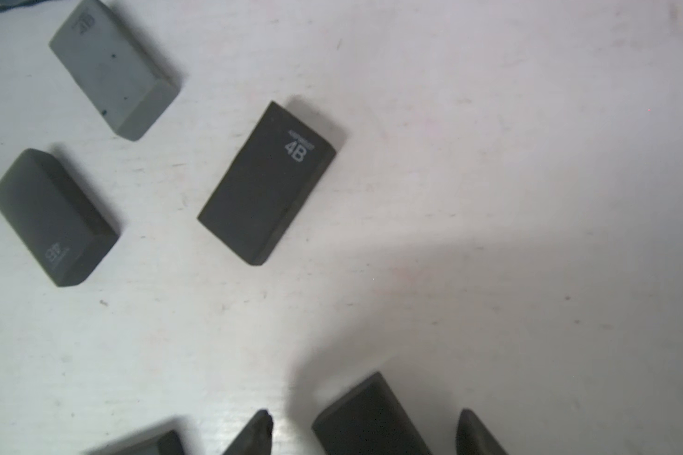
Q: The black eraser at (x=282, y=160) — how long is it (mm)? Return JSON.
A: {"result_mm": 44}
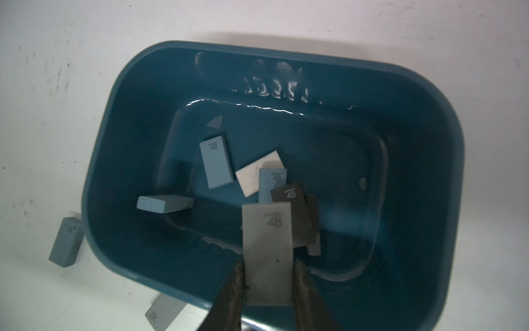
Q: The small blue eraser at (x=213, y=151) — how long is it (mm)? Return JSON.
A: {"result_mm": 46}
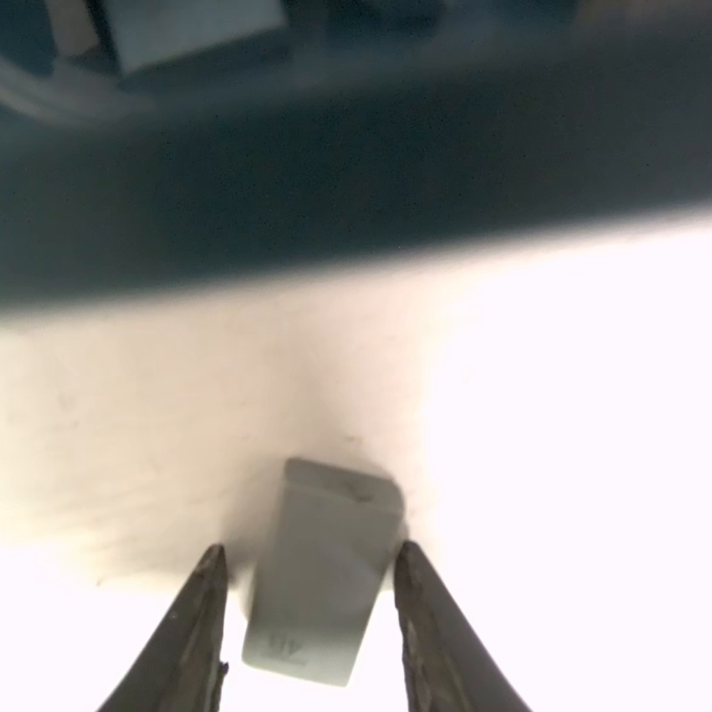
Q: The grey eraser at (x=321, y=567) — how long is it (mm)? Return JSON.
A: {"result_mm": 43}
